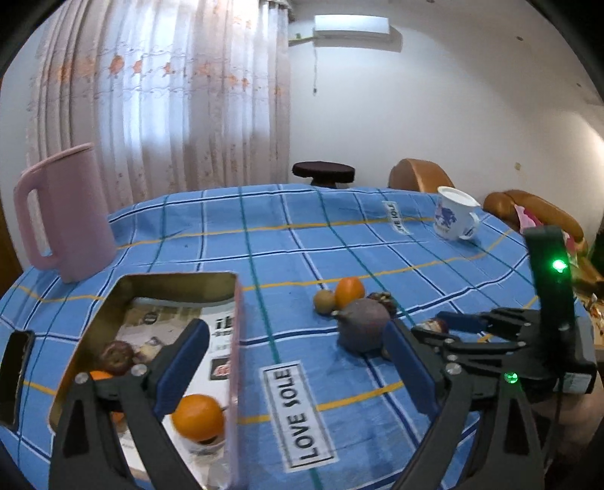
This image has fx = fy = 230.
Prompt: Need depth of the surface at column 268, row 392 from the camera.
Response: 163 millimeters

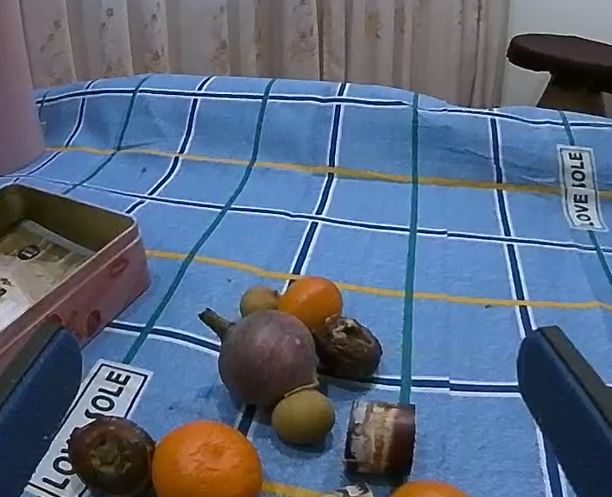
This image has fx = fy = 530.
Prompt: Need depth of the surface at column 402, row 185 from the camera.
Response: 468 millimeters

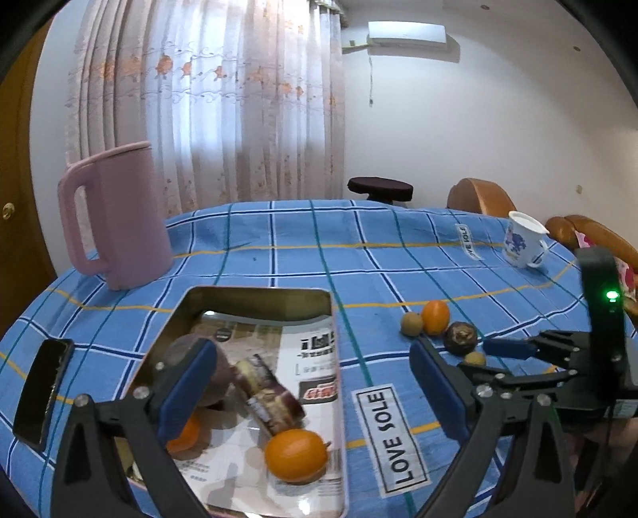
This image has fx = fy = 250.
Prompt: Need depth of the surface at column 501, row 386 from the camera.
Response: 119 millimeters

